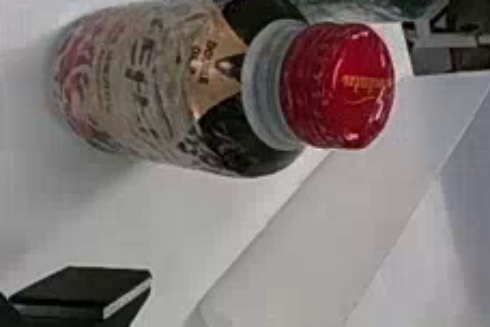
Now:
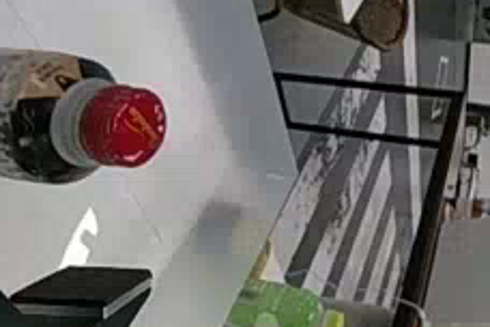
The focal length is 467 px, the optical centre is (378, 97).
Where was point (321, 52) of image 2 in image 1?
hidden
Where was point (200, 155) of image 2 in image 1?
[447, 298]
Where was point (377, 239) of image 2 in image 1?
out of view
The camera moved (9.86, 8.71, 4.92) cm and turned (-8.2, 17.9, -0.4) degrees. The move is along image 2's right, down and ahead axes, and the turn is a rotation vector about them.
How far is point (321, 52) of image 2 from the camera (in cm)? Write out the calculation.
Match in image 1: hidden, so can't triangulate
Depth ≈ 305.5 cm
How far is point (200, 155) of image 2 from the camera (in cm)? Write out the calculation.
Match in image 1: (447, 298)
Lens distortion: small
Corrected for the turn = (447, 298) rotated by (8.2, -17.9, 0.4) degrees = (299, 223)
Shift in x = 299 - 200 = 99 px
Pixels from centre = 299 - 378 = -79 px
Depth = (focal length · move right - pixels from centre · move ahead) / shift = (467 · 9.86 - (-79) · 4.92) / 99 = (4604.62 - (-388.68)) / 99 = 4993.3 / 99 = 50.4 cm
